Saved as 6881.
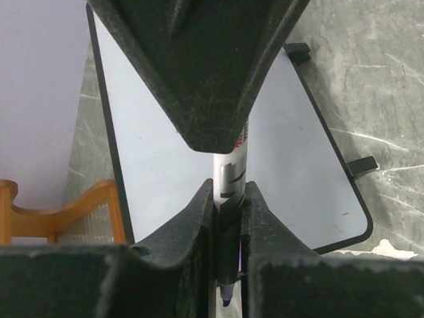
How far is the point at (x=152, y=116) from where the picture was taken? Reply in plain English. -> From the lens, the point at (x=152, y=116) is about 301 millimeters away.
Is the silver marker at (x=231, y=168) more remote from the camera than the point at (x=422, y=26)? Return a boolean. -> false
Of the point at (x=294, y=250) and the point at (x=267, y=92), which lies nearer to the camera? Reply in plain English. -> The nearer to the camera, of the point at (x=294, y=250) and the point at (x=267, y=92), is the point at (x=294, y=250).
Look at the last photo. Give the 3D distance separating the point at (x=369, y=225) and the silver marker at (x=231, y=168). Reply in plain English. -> A straight line from the point at (x=369, y=225) to the silver marker at (x=231, y=168) would be 250 millimeters long.
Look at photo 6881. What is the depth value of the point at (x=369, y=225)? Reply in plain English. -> The distance from the camera to the point at (x=369, y=225) is 302 millimeters.
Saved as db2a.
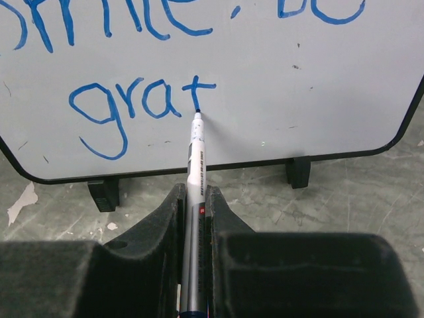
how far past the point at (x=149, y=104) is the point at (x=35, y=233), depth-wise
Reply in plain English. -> The depth of the point at (x=35, y=233) exceeds that of the point at (x=149, y=104) by 54 millimeters.
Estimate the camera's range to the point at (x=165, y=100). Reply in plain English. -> The point at (x=165, y=100) lies at roughly 188 millimeters from the camera.
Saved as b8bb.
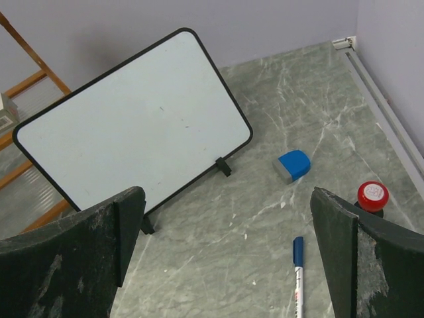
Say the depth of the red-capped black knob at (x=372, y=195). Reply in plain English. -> From the lens, the red-capped black knob at (x=372, y=195) is about 331 millimeters away.
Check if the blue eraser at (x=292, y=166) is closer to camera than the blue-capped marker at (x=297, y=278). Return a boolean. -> false
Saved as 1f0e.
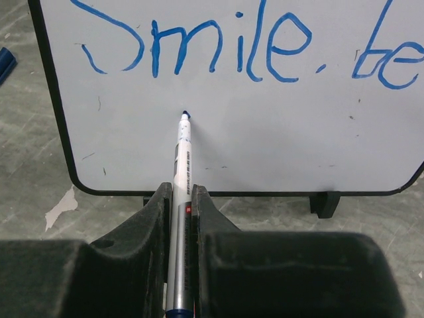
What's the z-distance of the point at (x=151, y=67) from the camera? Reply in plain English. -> The camera sees the point at (x=151, y=67) at a depth of 175 millimeters.
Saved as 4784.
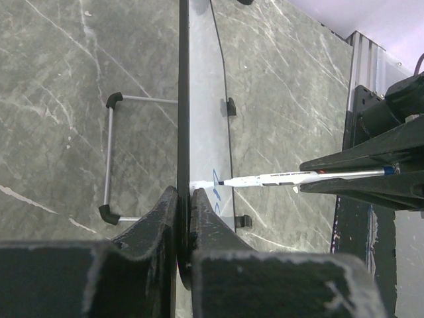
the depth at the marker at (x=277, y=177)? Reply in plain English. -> From the lens, the marker at (x=277, y=177) is about 229 millimeters away.
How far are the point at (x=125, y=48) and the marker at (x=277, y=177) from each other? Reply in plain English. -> A string stretched from the point at (x=125, y=48) to the marker at (x=277, y=177) would measure 292 millimeters.
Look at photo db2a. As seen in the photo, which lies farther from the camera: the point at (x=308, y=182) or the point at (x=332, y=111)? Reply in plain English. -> For the point at (x=308, y=182) versus the point at (x=332, y=111), the deeper object is the point at (x=308, y=182).
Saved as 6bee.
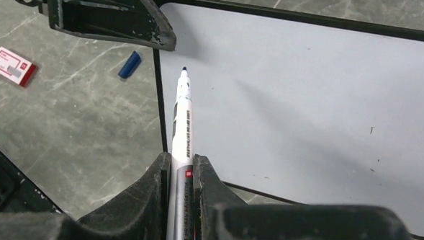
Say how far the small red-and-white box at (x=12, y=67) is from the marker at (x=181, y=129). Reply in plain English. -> Going straight from the small red-and-white box at (x=12, y=67) to the marker at (x=181, y=129) covers 423 millimeters.
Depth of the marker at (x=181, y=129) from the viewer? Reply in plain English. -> The marker at (x=181, y=129) appears at a camera distance of 148 millimeters.
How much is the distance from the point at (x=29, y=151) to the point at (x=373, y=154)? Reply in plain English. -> The straight-line distance between the point at (x=29, y=151) and the point at (x=373, y=154) is 429 millimeters.
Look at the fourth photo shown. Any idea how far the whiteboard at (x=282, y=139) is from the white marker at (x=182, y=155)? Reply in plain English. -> Straight-line distance, the whiteboard at (x=282, y=139) to the white marker at (x=182, y=155): 96 millimeters.
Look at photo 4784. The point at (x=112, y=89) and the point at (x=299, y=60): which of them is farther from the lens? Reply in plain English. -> Of the point at (x=112, y=89) and the point at (x=299, y=60), the one sitting further away is the point at (x=299, y=60).
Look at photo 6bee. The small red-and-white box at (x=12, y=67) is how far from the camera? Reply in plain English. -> The depth at the small red-and-white box at (x=12, y=67) is 450 millimeters.
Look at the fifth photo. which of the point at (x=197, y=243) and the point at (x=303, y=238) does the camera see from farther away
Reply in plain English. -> Of the point at (x=197, y=243) and the point at (x=303, y=238), the one sitting further away is the point at (x=303, y=238).
